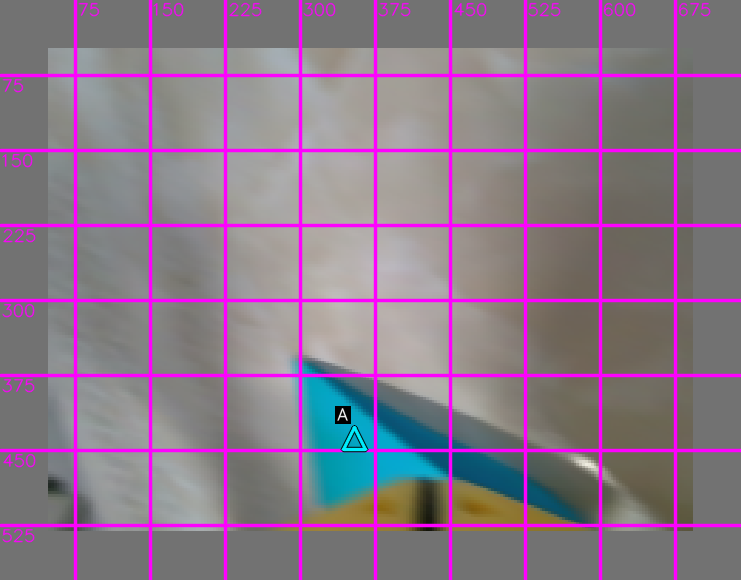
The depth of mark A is 5.6 inches.
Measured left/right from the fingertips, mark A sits 0.8 inches to the left.
